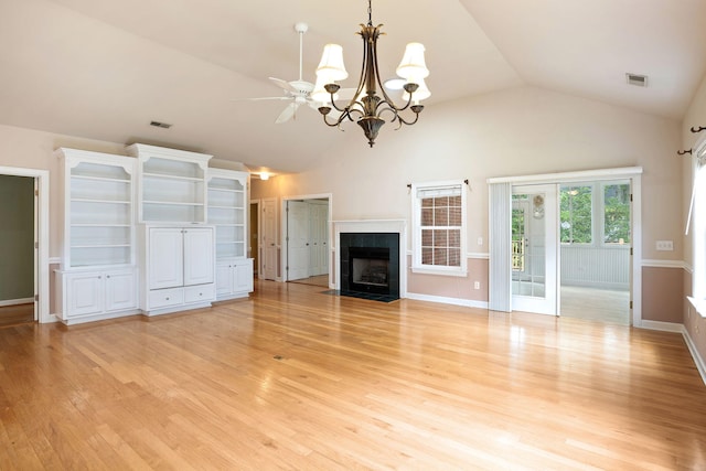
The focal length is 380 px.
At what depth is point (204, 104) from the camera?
5.71 meters

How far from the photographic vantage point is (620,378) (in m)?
3.26

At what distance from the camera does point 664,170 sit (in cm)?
470

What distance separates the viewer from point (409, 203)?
6.91 meters

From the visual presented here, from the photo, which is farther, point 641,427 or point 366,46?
point 366,46

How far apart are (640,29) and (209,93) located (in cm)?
507

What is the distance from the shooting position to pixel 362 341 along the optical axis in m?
4.36

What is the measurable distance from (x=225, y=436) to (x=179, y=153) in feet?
16.9

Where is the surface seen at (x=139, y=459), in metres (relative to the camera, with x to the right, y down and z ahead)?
(-1.19, 1.25, 2.09)

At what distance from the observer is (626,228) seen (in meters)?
8.24

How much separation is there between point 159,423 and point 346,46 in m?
4.25

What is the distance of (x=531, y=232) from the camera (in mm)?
5746

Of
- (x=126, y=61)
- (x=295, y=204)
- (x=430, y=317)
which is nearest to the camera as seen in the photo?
(x=126, y=61)

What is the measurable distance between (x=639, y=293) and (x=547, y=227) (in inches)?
54.7

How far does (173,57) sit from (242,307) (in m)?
3.81

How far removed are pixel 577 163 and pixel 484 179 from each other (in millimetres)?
1302

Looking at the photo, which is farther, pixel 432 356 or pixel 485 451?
pixel 432 356

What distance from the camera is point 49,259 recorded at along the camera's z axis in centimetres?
531

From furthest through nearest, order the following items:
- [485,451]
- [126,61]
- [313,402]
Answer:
1. [126,61]
2. [313,402]
3. [485,451]

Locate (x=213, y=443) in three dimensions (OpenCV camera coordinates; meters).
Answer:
(-0.84, 1.25, 2.25)

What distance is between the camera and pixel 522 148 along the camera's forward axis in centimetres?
575

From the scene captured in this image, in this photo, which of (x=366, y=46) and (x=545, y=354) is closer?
(x=366, y=46)

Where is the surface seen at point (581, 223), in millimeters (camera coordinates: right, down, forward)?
(5304, -281, 8711)
